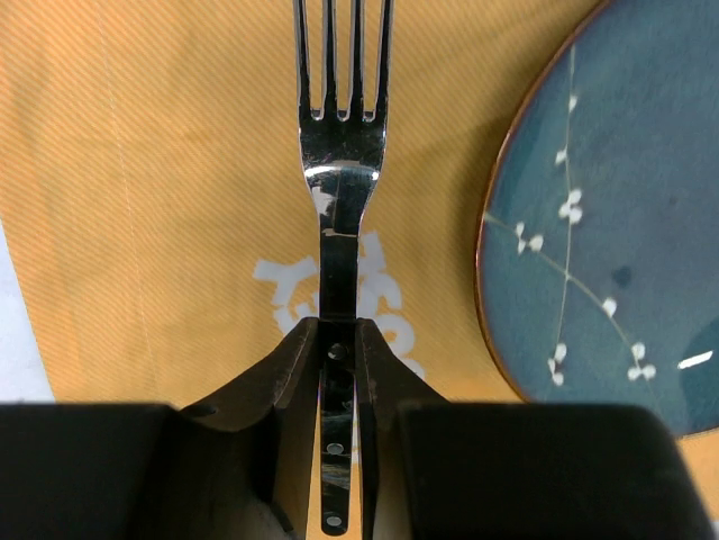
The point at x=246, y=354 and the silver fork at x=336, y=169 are 10.5 centimeters apart.
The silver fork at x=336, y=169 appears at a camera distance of 12.1 centimeters.
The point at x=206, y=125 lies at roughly 15.5 centimeters from the camera.
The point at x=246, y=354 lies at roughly 19.2 centimeters from the camera.
